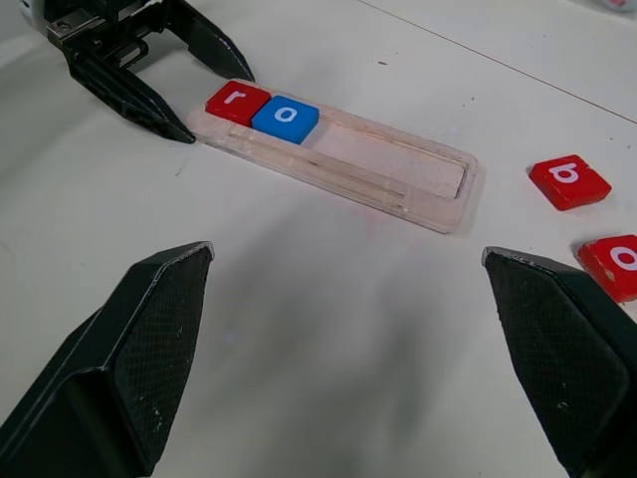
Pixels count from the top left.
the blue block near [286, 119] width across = 3.2 centimeters
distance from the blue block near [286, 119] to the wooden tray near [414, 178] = 8.1 centimeters
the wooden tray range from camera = 21.3 centimeters
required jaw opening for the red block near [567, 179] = 2.9 centimeters
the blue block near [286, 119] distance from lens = 22.9 centimeters
